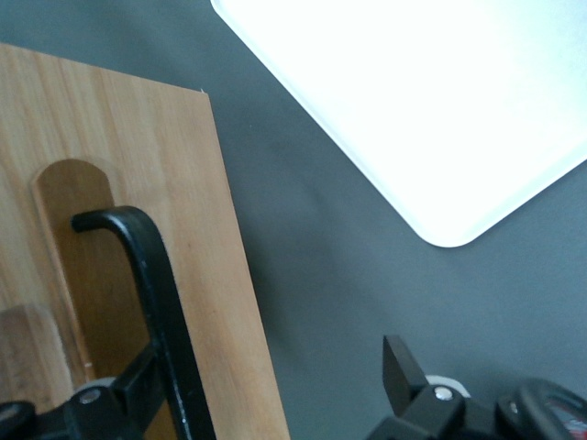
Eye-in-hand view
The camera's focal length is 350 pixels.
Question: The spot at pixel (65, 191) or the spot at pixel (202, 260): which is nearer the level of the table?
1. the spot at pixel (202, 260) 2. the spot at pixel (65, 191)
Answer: 1

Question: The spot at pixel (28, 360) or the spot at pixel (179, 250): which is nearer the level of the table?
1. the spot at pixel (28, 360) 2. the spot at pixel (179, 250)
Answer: 2

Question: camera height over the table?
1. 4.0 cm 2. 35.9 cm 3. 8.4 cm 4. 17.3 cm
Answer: 2

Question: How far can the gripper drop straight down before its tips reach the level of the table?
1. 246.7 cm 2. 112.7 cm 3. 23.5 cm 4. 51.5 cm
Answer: 3

